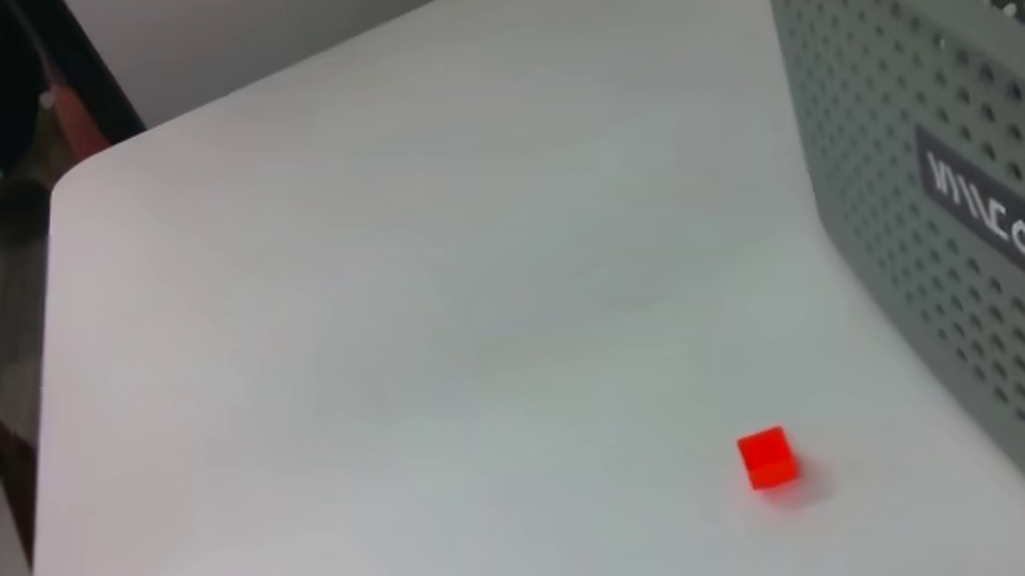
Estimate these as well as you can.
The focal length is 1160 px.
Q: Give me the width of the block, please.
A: Roughly 17 millimeters.
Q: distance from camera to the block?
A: 375 millimeters or so.
